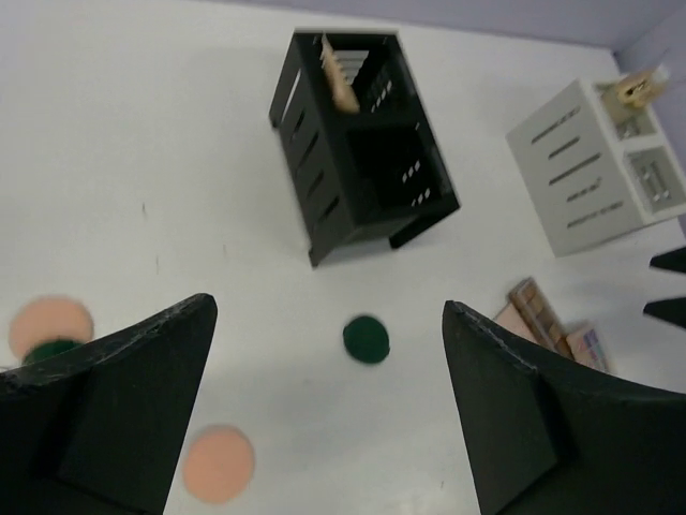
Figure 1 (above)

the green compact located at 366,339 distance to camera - 44.4 cm
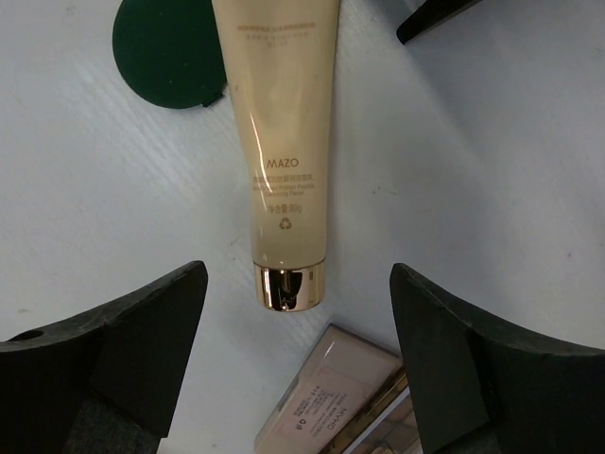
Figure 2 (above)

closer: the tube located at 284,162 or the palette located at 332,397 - the tube
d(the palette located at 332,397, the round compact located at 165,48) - 19.7 cm
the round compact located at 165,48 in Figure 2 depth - 15.8 cm
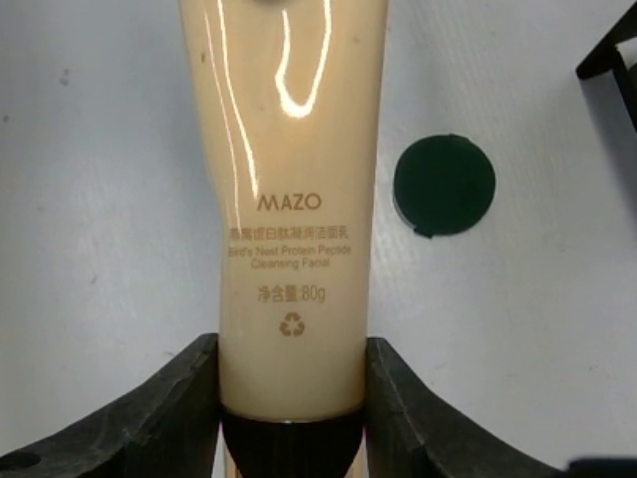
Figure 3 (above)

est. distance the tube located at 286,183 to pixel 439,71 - 23.5 cm
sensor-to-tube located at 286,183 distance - 12.4 cm
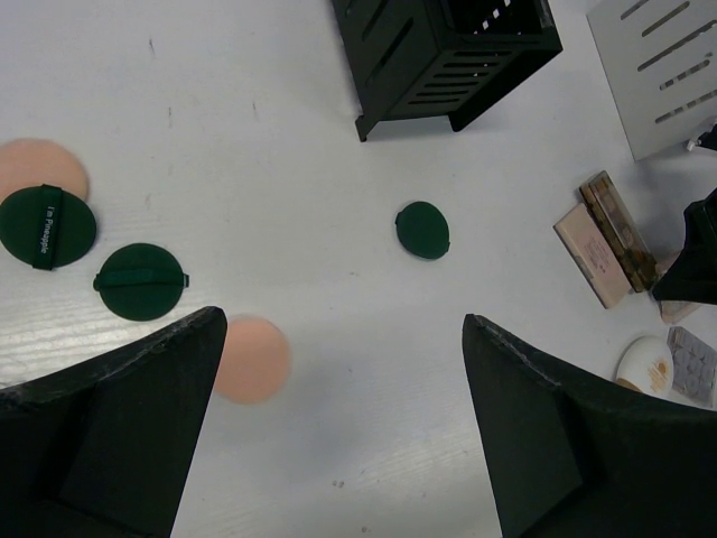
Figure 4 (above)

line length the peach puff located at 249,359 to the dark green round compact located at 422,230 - 18.1 cm
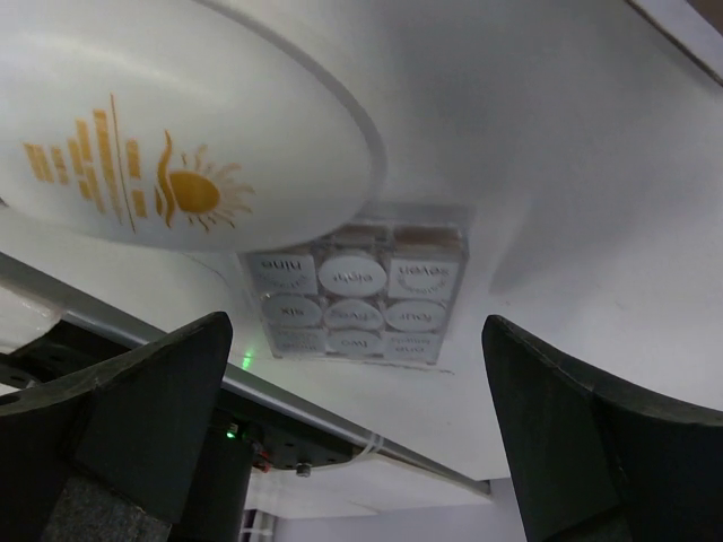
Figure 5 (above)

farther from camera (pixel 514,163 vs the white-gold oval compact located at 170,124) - pixel 514,163
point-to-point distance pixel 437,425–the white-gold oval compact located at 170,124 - 23.7 cm
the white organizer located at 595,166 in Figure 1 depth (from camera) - 49.5 cm
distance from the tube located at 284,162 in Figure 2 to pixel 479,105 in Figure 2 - 9.0 cm
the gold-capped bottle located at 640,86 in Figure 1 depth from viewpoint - 47.4 cm
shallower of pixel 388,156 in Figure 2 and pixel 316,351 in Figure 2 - pixel 388,156 in Figure 2
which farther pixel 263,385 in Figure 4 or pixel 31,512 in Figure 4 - pixel 263,385 in Figure 4
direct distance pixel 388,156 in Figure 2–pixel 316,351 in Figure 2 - 11.2 cm
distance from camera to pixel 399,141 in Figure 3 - 33.1 cm
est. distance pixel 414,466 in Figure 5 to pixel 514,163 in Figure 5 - 28.0 cm
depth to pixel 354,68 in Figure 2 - 16.0 cm
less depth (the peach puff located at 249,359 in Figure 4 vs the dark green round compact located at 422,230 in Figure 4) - the peach puff
